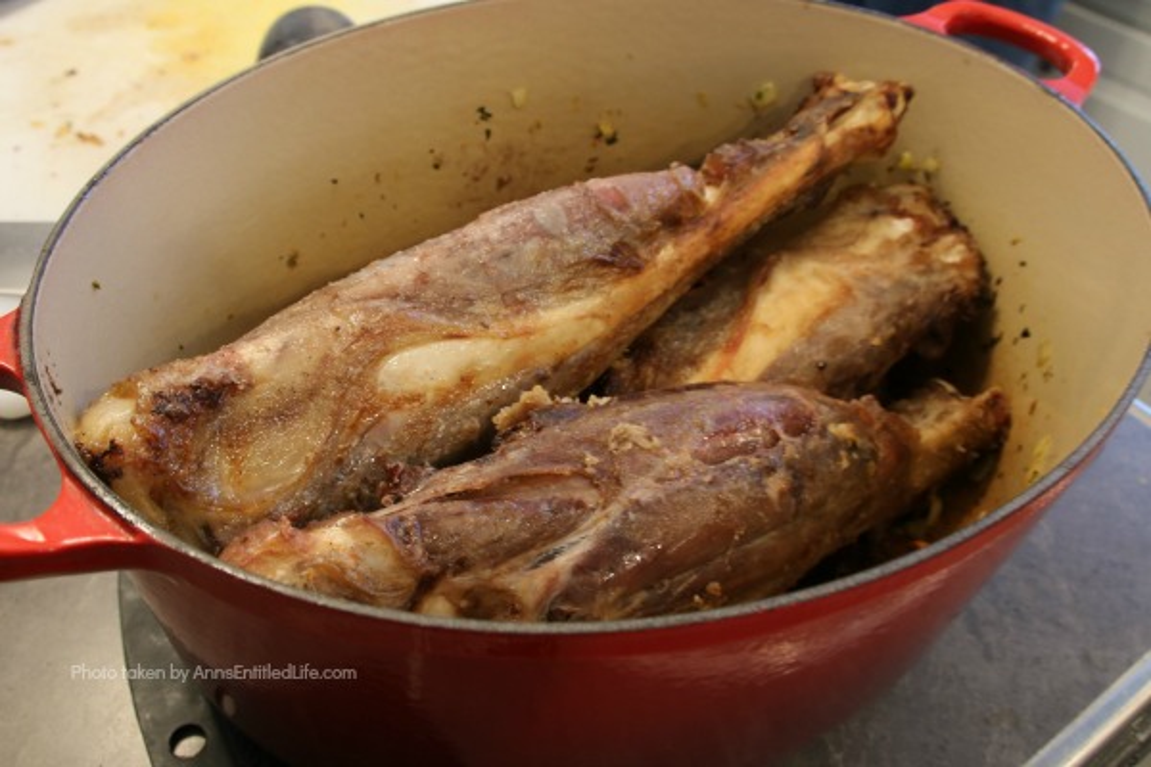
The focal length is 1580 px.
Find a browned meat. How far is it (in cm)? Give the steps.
Pixel: (449, 330)
Edges: (121, 491), (904, 106)
Size in pixels = √((904 − 121)² + (491 − 106)²) = 873 px
Physical size ≈ 23.5 cm
Distance = focal length × physical size / size in pixels = 1580 × 23.5 / 873 = 42.5 cm
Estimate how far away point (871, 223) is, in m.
0.48
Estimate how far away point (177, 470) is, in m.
0.39
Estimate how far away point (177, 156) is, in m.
0.44
